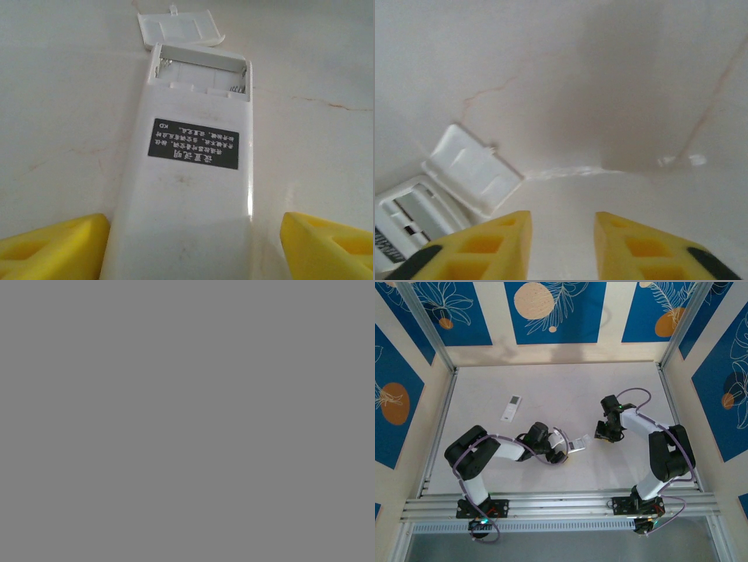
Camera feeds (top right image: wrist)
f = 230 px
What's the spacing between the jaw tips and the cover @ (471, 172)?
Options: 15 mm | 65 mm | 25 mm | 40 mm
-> 65 mm
